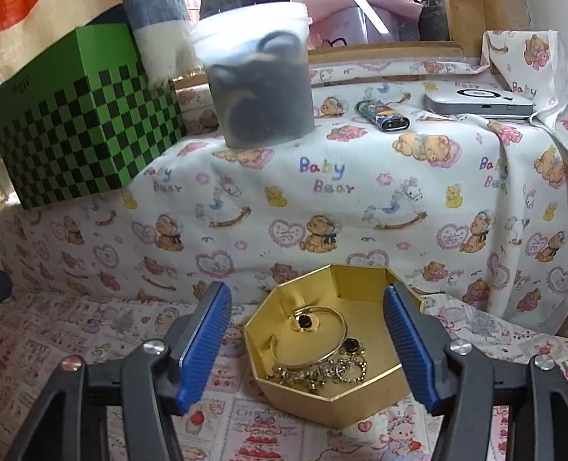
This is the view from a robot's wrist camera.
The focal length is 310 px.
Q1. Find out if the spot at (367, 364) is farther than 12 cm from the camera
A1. yes

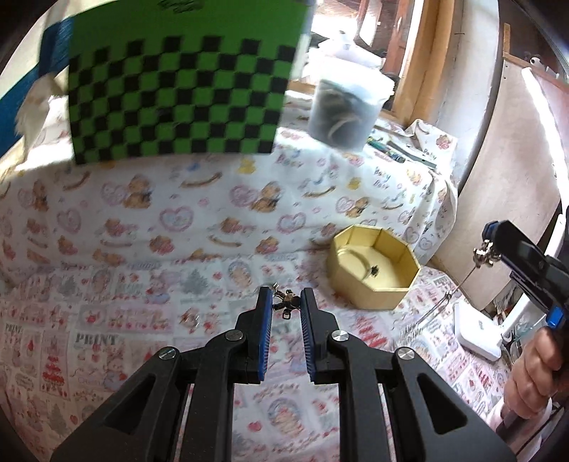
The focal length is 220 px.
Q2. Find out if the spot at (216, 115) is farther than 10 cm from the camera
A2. yes

